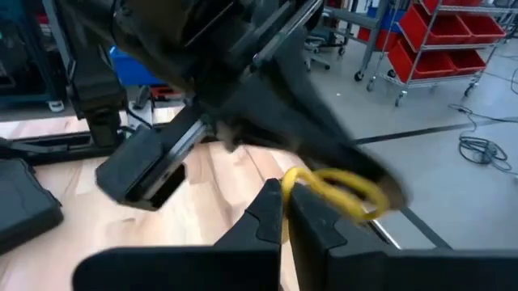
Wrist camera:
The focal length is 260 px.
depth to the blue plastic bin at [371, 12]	120 inches.
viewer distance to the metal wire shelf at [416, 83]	107 inches.
